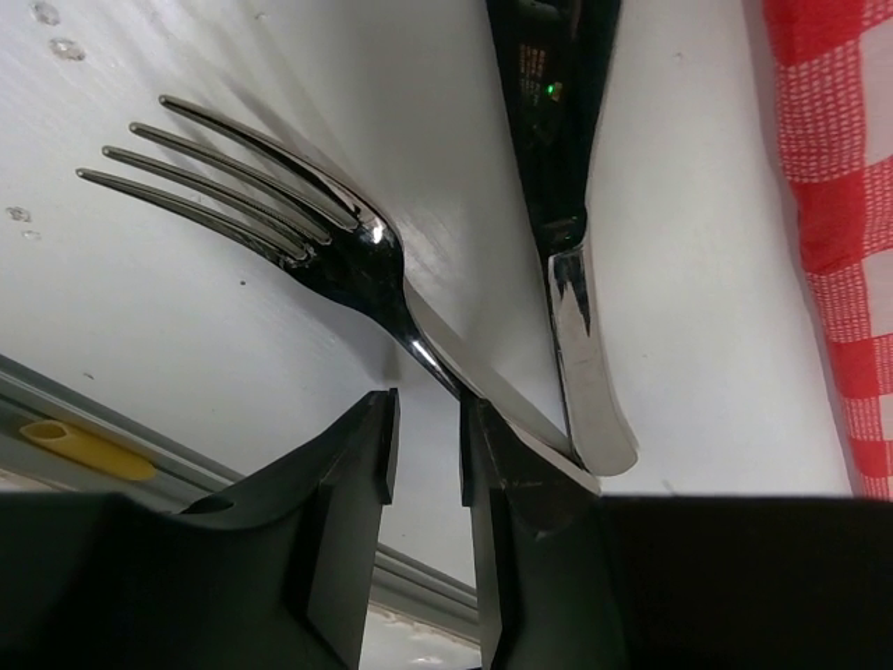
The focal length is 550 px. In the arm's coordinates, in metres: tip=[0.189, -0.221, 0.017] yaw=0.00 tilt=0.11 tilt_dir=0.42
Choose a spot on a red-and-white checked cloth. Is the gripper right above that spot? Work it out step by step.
Red-and-white checked cloth: pixel (832, 45)
Where the gripper would land: (422, 380)
Offset right in the image ≈ 0.065 m
Offset up in the image ≈ 0.091 m
Image right, in the arm's axes = (cos(yaw), sin(yaw)) = (cos(0.00), sin(0.00)) = (1.000, 0.000)
Image up, in the arm's axes = (-sin(yaw), cos(yaw)) = (0.000, 1.000)
Move = offset right × image right + offset up × image up = 0.065 × (1.000, 0.000) + 0.091 × (0.000, 1.000) = (0.065, 0.091) m
Target = tip + move = (0.189, -0.221) + (0.065, 0.091) = (0.254, -0.130) m
Length of the move = √(0.065² + 0.091²) = 0.112 m
Lined up (within 0.02 m)? 0.112 ≥ 0.02, so no
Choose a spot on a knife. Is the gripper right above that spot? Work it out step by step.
Knife: pixel (553, 45)
Where the gripper would land: (422, 380)
Offset right in the image ≈ 0.025 m
Offset up in the image ≈ 0.089 m
Image right, in the arm's axes = (cos(yaw), sin(yaw)) = (cos(0.00), sin(0.00)) = (1.000, 0.000)
Image up, in the arm's axes = (-sin(yaw), cos(yaw)) = (0.000, 1.000)
Move = offset right × image right + offset up × image up = 0.025 × (1.000, 0.000) + 0.089 × (0.000, 1.000) = (0.025, 0.089) m
Target = tip + move = (0.189, -0.221) + (0.025, 0.089) = (0.214, -0.132) m
Length of the move = √(0.025² + 0.089²) = 0.092 m
Lined up (within 0.02 m)? 0.092 ≥ 0.02, so no
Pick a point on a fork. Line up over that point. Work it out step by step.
Fork: pixel (332, 243)
Where the gripper would land: (422, 380)
Offset right in the image ≈ -0.017 m
Offset up in the image ≈ 0.050 m
Image right, in the arm's axes = (cos(yaw), sin(yaw)) = (cos(0.00), sin(0.00)) = (1.000, 0.000)
Image up, in the arm's axes = (-sin(yaw), cos(yaw)) = (0.000, 1.000)
Move = offset right × image right + offset up × image up = -0.017 × (1.000, 0.000) + 0.050 × (0.000, 1.000) = (-0.017, 0.050) m
Target = tip + move = (0.189, -0.221) + (-0.017, 0.050) = (0.172, -0.171) m
Length of the move = √((-0.017)² + 0.050²) = 0.053 m
Lined up to begin with (within 0.02 m)? 0.053 ≥ 0.02, so no
